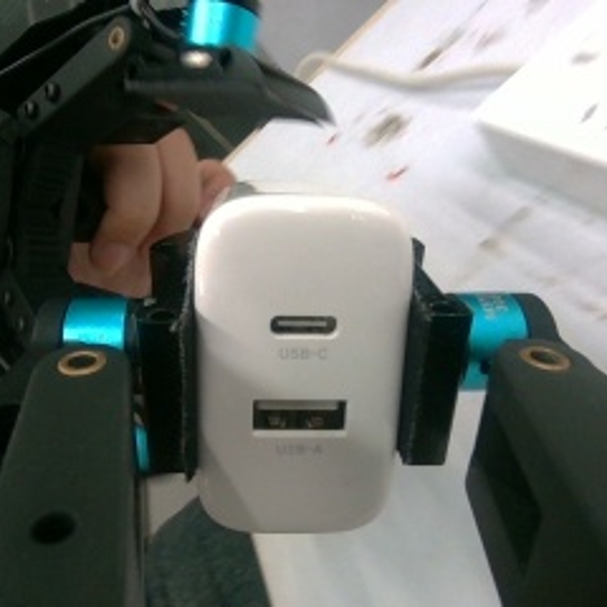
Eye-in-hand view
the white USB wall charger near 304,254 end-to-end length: 0.059 m
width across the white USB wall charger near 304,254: 0.034 m
